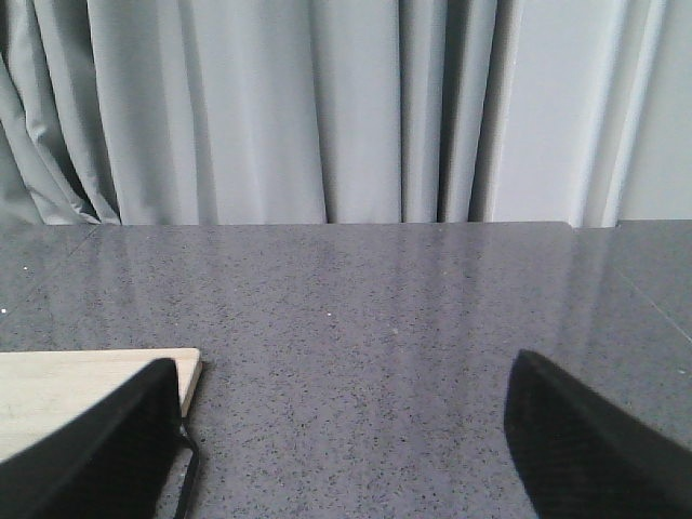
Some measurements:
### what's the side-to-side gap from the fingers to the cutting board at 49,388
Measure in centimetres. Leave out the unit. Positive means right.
-23.4

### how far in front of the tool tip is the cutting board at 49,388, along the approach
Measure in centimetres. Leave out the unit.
26.0

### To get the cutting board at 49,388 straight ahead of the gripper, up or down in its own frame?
down

